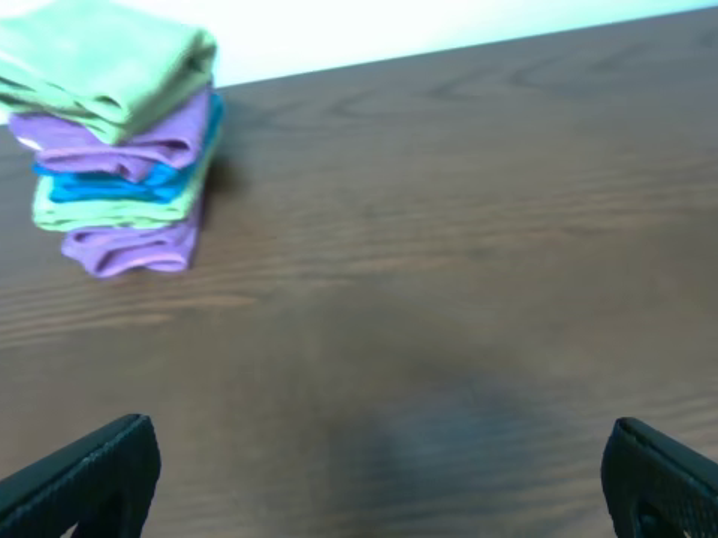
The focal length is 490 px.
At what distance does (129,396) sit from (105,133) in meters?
0.175

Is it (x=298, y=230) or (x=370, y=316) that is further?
(x=298, y=230)

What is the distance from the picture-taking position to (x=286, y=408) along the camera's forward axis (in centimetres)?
29.9

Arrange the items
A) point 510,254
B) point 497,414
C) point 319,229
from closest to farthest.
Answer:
1. point 497,414
2. point 510,254
3. point 319,229

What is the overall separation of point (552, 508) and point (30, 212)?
0.489 m

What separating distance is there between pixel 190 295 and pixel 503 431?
0.241 m

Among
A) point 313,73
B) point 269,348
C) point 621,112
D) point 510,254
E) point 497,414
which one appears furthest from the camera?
point 313,73

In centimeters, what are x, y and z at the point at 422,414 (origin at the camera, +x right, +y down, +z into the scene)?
(3.8, 8.7, 28.7)

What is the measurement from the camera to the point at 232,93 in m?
0.579

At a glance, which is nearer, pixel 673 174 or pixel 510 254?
pixel 510 254

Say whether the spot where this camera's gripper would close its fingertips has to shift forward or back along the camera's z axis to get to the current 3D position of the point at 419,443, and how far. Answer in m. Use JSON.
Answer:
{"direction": "forward", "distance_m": 0.180}

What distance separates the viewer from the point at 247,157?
1.587 feet

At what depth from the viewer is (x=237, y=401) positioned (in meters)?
0.306

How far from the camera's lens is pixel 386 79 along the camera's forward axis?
1.854 ft

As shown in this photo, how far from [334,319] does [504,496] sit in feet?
0.508

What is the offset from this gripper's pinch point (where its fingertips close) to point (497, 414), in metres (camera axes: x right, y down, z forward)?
(0.079, 0.052, 0.187)

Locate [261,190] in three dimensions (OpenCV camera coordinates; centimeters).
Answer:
(-8.9, -7.1, 44.6)

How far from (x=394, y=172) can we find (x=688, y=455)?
1.283 feet

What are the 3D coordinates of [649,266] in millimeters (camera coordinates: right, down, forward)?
(211, -2, 343)

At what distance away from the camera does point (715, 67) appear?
0.519 m

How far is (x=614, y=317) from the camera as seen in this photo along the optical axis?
318 millimetres

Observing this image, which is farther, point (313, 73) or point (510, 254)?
point (313, 73)

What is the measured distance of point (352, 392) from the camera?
302 millimetres

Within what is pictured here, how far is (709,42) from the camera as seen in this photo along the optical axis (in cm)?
55.9

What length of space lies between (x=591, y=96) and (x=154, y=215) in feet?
1.457

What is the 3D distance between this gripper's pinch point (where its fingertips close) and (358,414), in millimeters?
204

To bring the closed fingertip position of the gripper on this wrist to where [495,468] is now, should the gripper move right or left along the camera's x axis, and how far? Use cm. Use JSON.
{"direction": "right", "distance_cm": 7.2}
